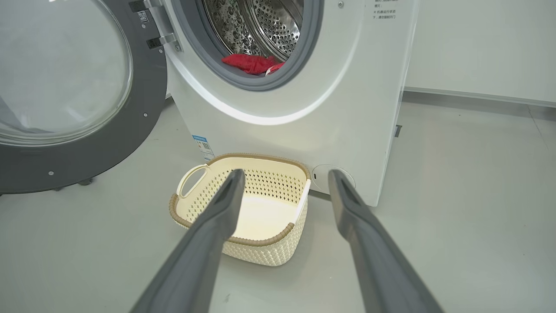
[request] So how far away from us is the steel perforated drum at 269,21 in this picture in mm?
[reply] about 664 mm
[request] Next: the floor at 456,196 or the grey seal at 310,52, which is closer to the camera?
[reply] the grey seal
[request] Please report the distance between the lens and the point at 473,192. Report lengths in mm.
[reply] about 567 mm
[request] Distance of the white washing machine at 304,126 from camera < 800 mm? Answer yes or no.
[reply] yes
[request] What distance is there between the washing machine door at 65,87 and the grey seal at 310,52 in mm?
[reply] about 448 mm
